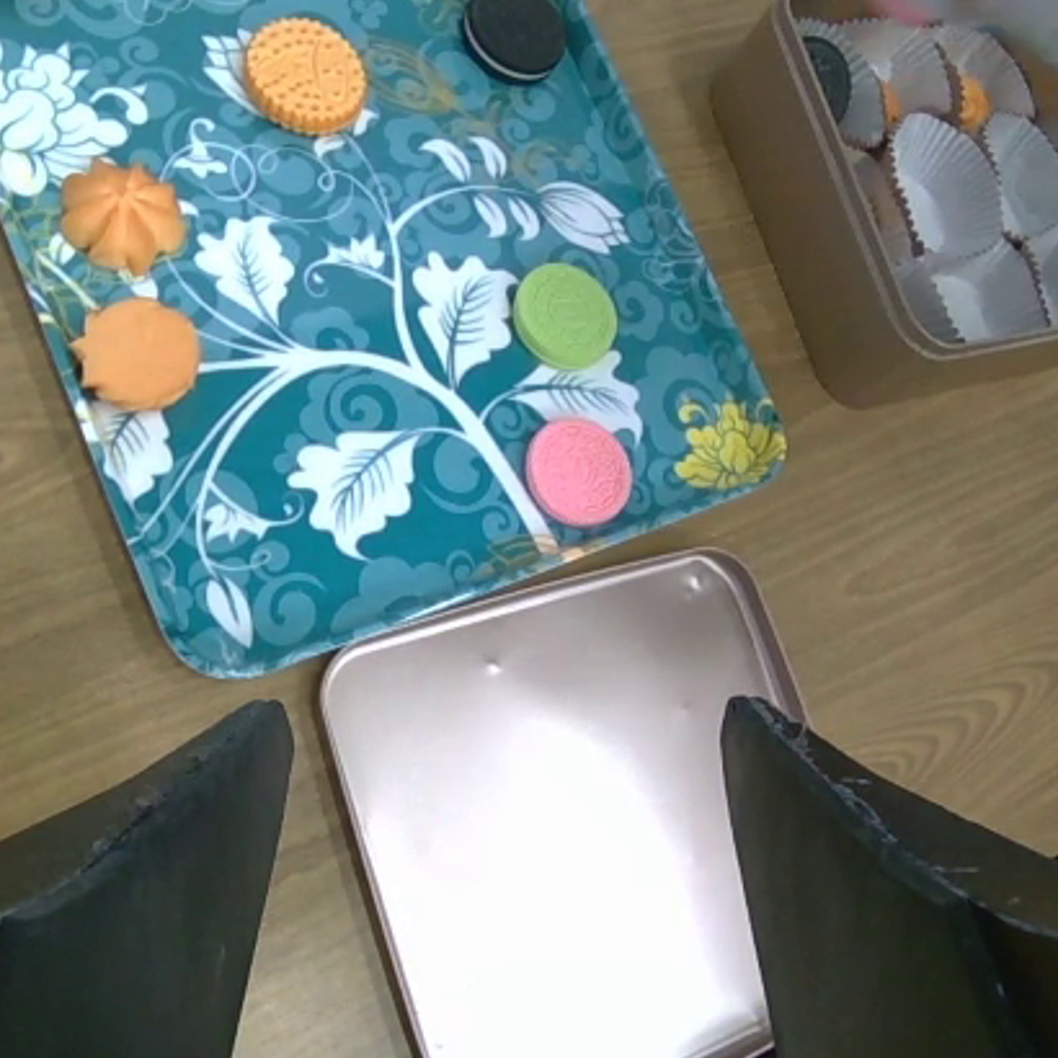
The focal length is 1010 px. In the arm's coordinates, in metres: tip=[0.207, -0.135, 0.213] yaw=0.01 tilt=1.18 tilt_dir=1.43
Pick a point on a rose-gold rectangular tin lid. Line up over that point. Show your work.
Rose-gold rectangular tin lid: pixel (525, 739)
Where the gripper would land: (302, 816)
Gap right in the picture ~ 0.080 m
Gap up in the picture ~ 0.029 m
Picture right, in the arm's axes = (cos(yaw), sin(yaw)) = (cos(0.01), sin(0.01)) = (1.000, 0.010)
Picture up, in the arm's axes = (-sin(yaw), cos(yaw)) = (-0.010, 1.000)
Move = gap right * picture right + gap up * picture up = 0.080 * (1.000, 0.010) + 0.029 * (-0.010, 1.000) = (0.080, 0.030) m
Target = tip + move = (0.207, -0.135) + (0.080, 0.030) = (0.287, -0.105) m
Distance to move = sqrt(0.080**2 + 0.030**2) = 0.085 m
Lined up before the move (within 0.02 m)? 0.085 >= 0.02, so no
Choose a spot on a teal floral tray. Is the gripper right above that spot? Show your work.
Teal floral tray: pixel (331, 494)
Where the gripper would land: (302, 816)
Gap right in the picture ~ 0.004 m
Gap up in the picture ~ 0.114 m
Picture right, in the arm's axes = (cos(yaw), sin(yaw)) = (cos(0.01), sin(0.01)) = (1.000, 0.010)
Picture up, in the arm's axes = (-sin(yaw), cos(yaw)) = (-0.010, 1.000)
Move = gap right * picture right + gap up * picture up = 0.004 * (1.000, 0.010) + 0.114 * (-0.010, 1.000) = (0.003, 0.114) m
Target = tip + move = (0.207, -0.135) + (0.003, 0.114) = (0.210, -0.021) m
Distance to move = sqrt(0.003**2 + 0.114**2) = 0.114 m
Lined up (within 0.02 m)? 0.114 >= 0.02, so no
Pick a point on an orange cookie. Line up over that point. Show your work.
Orange cookie: pixel (308, 78)
Where the gripper would land: (302, 816)
Gap right in the picture ~ -0.015 m
Gap up in the picture ~ 0.279 m
Picture right, in the arm's axes = (cos(yaw), sin(yaw)) = (cos(0.01), sin(0.01)) = (1.000, 0.010)
Picture up, in the arm's axes = (-sin(yaw), cos(yaw)) = (-0.010, 1.000)
Move = gap right * picture right + gap up * picture up = -0.015 * (1.000, 0.010) + 0.279 * (-0.010, 1.000) = (-0.018, 0.279) m
Target = tip + move = (0.207, -0.135) + (-0.018, 0.279) = (0.189, 0.144) m
Distance to move = sqrt((-0.018)**2 + 0.279**2) = 0.280 m
Lined up before the move (within 0.02 m)? 0.280 >= 0.02, so no
